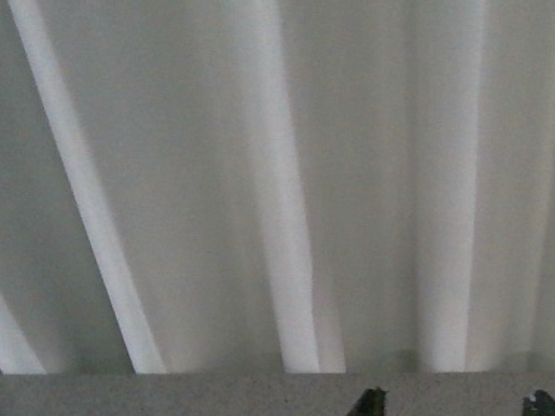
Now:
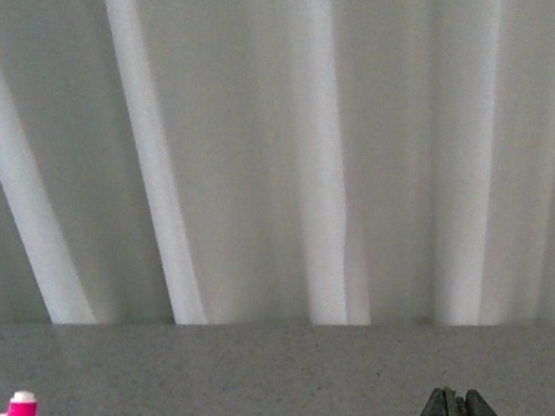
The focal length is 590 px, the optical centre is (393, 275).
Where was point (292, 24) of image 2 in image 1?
[240, 51]
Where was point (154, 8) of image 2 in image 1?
[73, 38]
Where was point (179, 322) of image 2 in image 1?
[137, 371]
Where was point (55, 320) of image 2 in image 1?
[3, 371]
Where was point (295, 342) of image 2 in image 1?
[262, 397]
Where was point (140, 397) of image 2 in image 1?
out of view
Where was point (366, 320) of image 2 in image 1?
[342, 368]
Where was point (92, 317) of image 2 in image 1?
[40, 367]
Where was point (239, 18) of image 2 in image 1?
[180, 42]
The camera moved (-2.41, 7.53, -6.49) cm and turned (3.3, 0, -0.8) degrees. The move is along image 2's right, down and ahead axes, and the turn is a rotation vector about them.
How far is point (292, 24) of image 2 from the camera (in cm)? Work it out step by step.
Match in image 1: (240, 51)
Lens distortion: small
With the camera's turn undone = (240, 51) rotated by (-3.3, 0, 0.8) degrees = (246, 87)
Disparity in y = 87 - 24 = 63 px
Pixels from centre = 87 - 275 = -188 px
Depth = (focal length * move down - pixels from centre * move ahead) / disparity = (590 * 7.53 - (-188) * (-6.49)) / 63 = (4442.7 - 1220.12) / 63 = 3222.58 / 63 = 51.2 cm
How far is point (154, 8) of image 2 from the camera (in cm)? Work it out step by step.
Match in image 1: (73, 38)
Lens distortion: small
With the camera's turn undone = (73, 38) rotated by (-3.3, 0, 0.8) degrees = (83, 72)
Disparity in x = 83 - 154 = -71 px
Pixels from centre = 83 - 393 = -310 px
Depth = (focal length * move right - pixels from centre * move ahead) / disparity = (590 * (-2.41) - (-310) * (-6.49)) / (-71) = (-1421.9 - 2011.9) / (-71) = -3433.8 / (-71) = 48.4 cm
